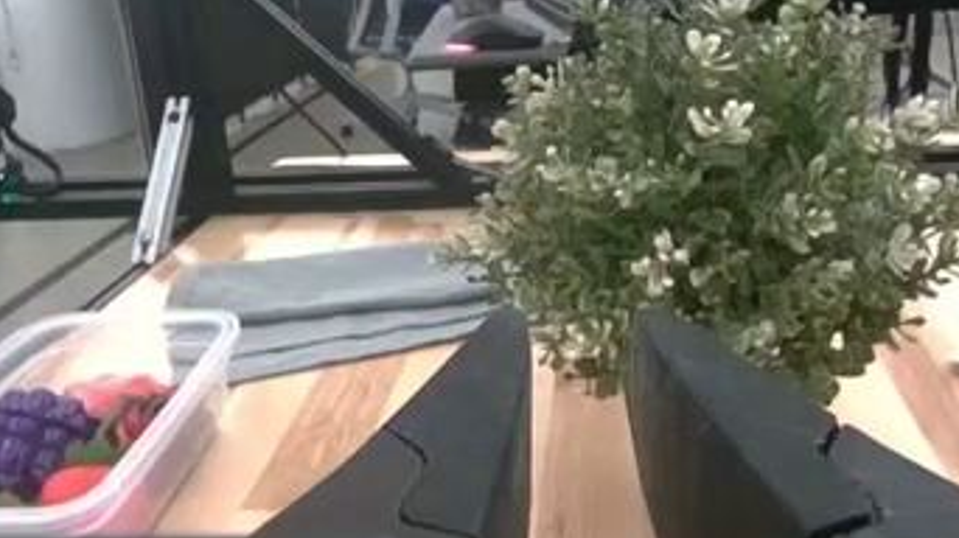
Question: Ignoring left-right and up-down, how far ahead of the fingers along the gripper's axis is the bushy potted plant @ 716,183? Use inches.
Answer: About 7.1 inches.

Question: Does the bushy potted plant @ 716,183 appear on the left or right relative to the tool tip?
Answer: Right.

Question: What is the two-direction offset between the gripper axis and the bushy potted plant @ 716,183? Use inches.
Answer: Right 2.4 inches, down 1.8 inches.

